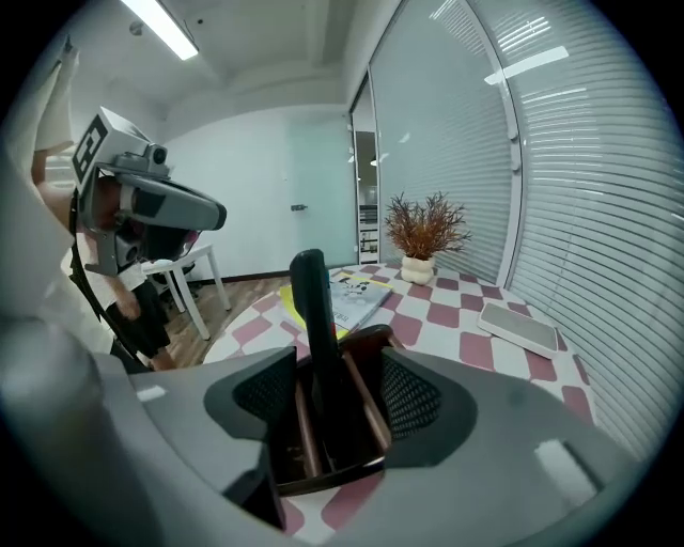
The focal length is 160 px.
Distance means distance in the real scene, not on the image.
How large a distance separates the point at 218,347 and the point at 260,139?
2568 mm

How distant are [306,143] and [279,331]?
7.849ft

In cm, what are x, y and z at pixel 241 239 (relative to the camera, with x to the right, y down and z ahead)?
(-147.9, -46.7, 211.9)

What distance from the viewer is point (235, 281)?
2335 millimetres

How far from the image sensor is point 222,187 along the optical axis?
182.4cm

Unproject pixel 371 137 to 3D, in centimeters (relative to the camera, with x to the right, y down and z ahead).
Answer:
(41.9, -191.3, 188.2)

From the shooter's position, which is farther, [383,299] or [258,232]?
[258,232]

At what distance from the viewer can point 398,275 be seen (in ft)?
1.80

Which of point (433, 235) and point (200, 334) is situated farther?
point (200, 334)

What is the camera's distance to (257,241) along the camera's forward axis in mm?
2169

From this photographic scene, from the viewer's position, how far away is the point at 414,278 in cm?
46.8

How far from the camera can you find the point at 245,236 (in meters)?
2.11

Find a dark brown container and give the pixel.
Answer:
[366, 420]

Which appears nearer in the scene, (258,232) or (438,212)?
(438,212)

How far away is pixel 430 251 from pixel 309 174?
6.841 feet

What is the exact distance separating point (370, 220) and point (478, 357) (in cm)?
236.0

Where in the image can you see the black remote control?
[308, 305]

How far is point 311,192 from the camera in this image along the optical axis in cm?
203.6

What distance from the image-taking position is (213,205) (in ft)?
0.35
